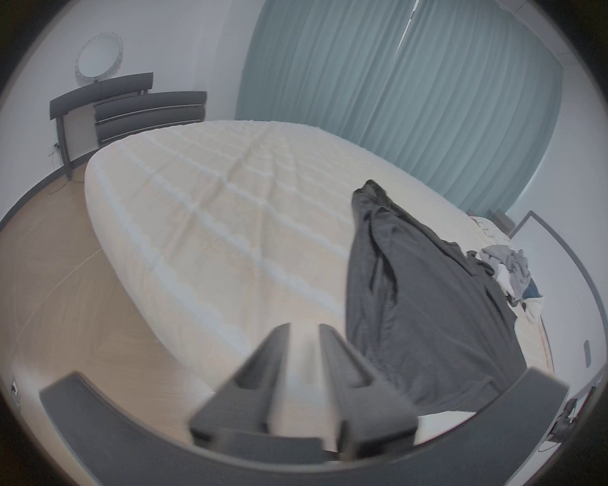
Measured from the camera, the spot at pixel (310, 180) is 32.7 centimetres away.
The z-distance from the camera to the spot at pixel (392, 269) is 20.3 centimetres.
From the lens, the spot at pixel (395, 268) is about 20.5 centimetres away.
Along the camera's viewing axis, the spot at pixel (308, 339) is 12.1 centimetres out.
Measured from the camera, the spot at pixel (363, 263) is 19.3 centimetres away.
